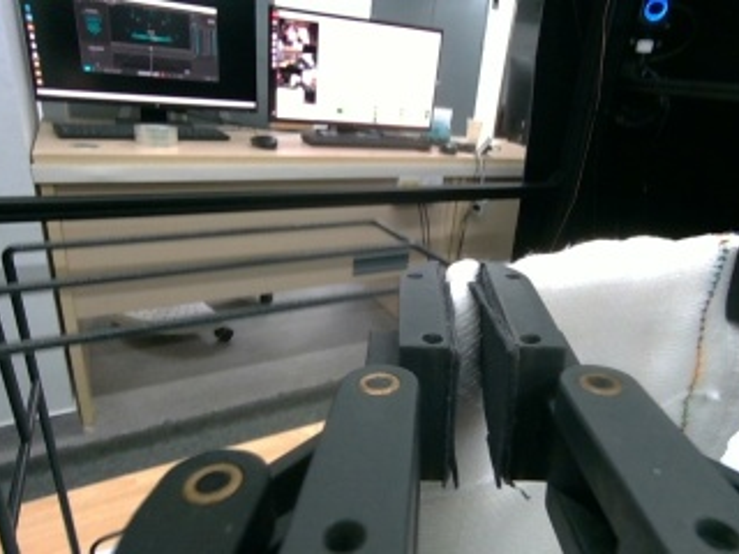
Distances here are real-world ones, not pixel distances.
* **the spot at [112, 100] distance from the spot at [446, 121]:** 1.2 m
* **closer: the spot at [629, 65] or the spot at [361, 308]:** the spot at [629, 65]
* **extra camera distance the spot at [446, 121] compared to the spot at [112, 100]:** 0.6 m
* **depth reading for the spot at [317, 220]:** 1.5 m
* **measured depth of the spot at [148, 135]:** 1.3 m
* **the spot at [317, 220] ↔ the spot at [195, 158] distance:** 0.4 m
